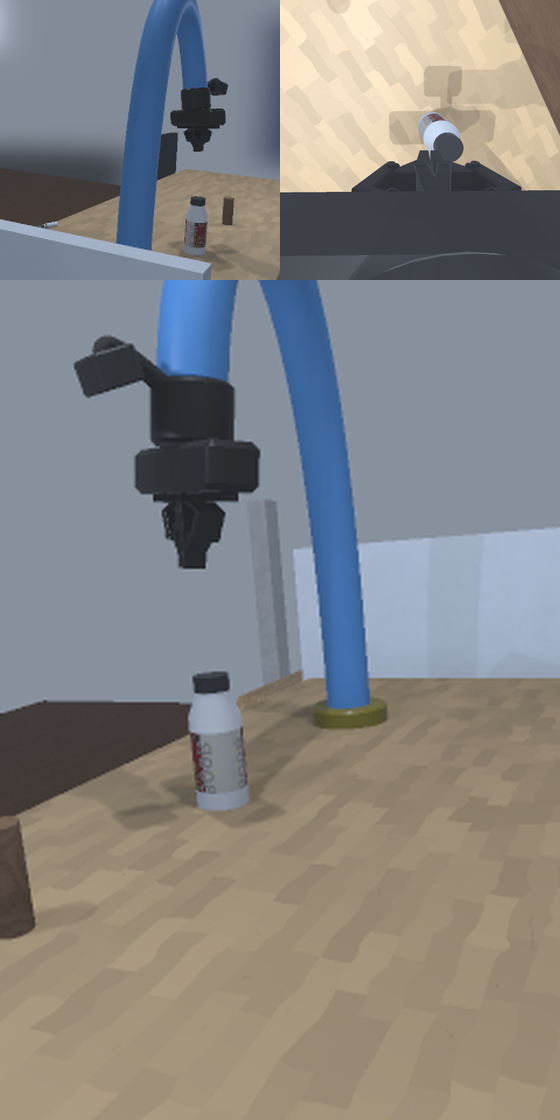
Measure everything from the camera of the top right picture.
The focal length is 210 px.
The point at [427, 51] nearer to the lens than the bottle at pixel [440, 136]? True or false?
false
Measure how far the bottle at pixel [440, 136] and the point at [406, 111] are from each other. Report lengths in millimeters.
108 millimeters
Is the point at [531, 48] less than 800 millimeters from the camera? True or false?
false
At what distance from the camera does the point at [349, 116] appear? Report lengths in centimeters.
31.1 centimeters
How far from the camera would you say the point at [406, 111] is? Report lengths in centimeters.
31.9 centimeters
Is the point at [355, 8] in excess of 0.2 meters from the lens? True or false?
true
